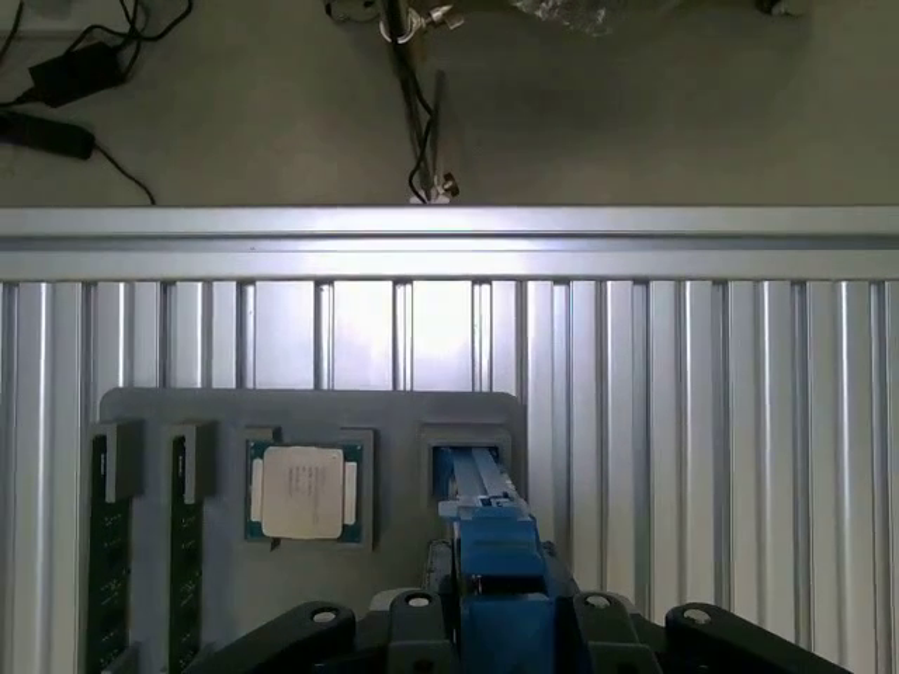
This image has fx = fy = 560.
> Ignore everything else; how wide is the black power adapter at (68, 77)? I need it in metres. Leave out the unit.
0.089
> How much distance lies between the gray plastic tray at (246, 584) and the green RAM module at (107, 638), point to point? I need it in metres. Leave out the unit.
0.063
